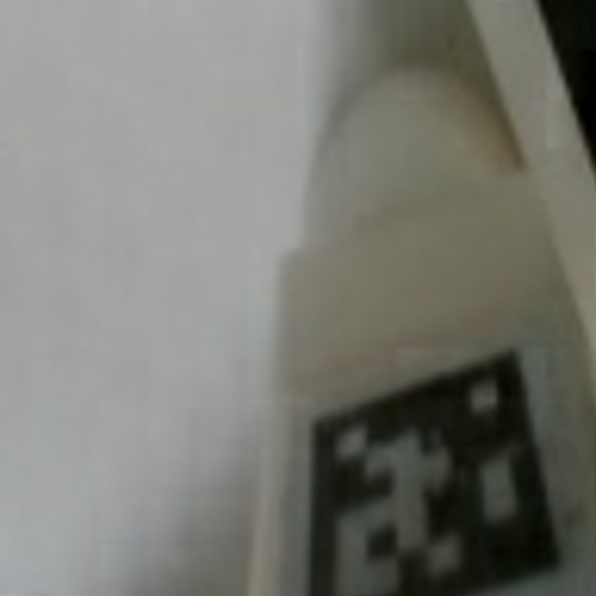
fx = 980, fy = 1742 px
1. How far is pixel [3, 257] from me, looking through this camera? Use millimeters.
~145 mm
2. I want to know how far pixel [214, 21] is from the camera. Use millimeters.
~135 mm
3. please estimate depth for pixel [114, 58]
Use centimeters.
~13.7 cm
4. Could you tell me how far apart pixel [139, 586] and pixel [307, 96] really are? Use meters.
~0.052 m
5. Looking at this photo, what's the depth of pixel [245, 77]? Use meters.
~0.137 m
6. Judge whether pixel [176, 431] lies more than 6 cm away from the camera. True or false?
true
